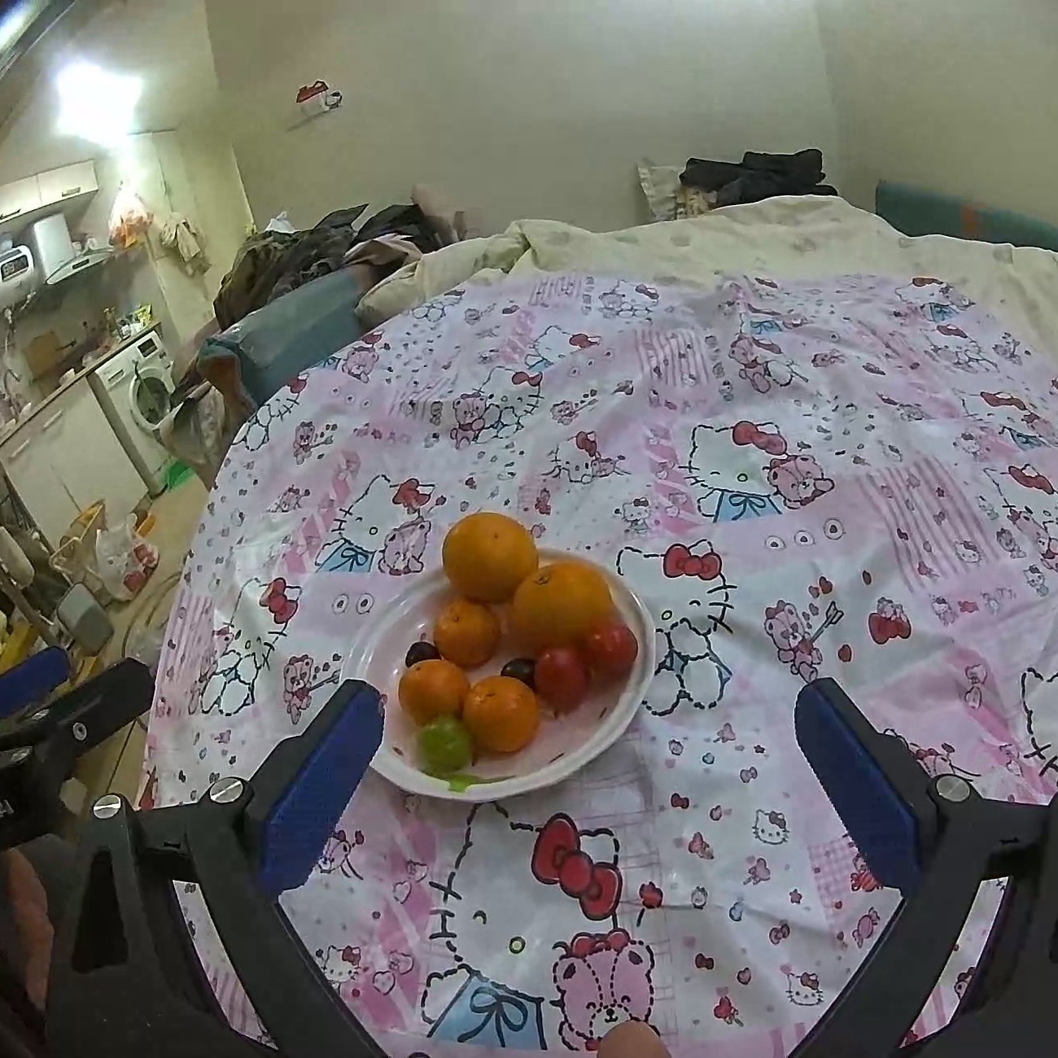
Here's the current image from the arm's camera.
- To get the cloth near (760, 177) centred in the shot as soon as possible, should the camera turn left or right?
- right
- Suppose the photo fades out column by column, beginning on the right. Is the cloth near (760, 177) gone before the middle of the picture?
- yes
